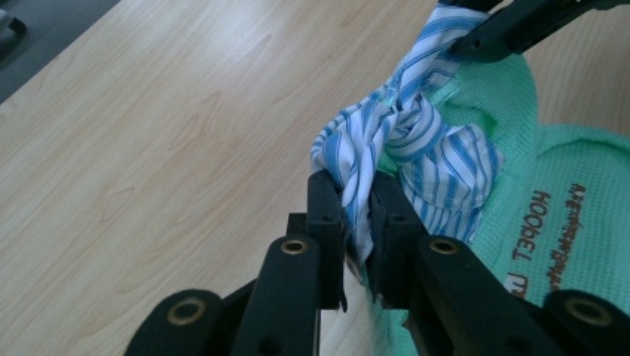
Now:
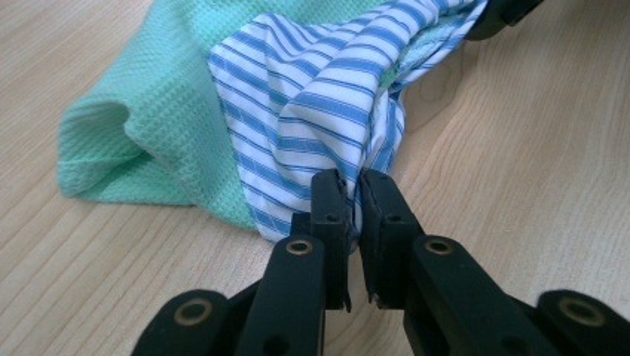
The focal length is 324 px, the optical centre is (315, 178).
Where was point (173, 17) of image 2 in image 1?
hidden
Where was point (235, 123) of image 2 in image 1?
hidden
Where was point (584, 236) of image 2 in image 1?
out of view
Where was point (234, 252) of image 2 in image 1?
out of view
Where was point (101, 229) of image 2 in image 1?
out of view
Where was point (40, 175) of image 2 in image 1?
hidden
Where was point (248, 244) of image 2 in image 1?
out of view
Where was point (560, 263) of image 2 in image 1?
out of view
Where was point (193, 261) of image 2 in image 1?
out of view
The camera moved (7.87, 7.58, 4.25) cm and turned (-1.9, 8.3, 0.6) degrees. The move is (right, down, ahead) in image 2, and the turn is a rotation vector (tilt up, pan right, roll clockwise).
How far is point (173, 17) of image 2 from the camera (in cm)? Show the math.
Same point in image 1: hidden, so can't triangulate
Depth ≈ 12.5 cm
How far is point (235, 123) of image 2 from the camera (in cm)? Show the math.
Same point in image 1: hidden, so can't triangulate
Depth ≈ 12.5 cm
